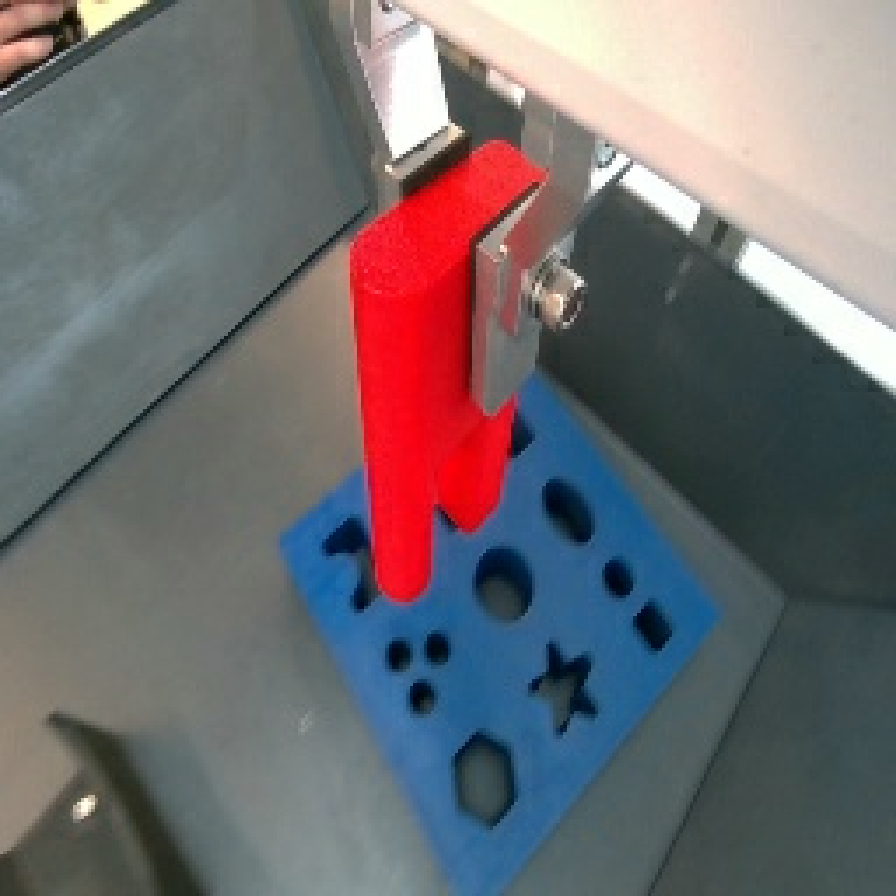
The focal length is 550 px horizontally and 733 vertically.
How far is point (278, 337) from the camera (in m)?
0.532
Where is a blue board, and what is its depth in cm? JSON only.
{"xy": [540, 638], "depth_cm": 37.5}
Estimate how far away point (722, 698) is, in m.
0.408
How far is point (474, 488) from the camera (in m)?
0.192
